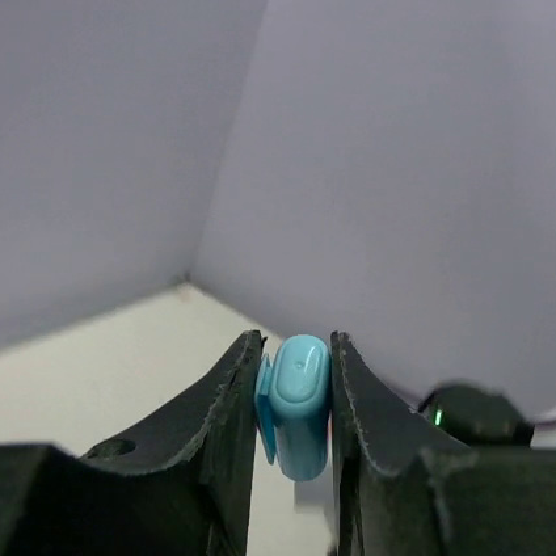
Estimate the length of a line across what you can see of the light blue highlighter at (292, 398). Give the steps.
Physical size ≈ 3.8 cm
Edges: (292, 336), (292, 479)
Size in pixels = 479 - 336 = 143 px
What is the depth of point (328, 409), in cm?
12.0
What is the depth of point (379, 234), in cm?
88.0
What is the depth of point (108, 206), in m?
0.770
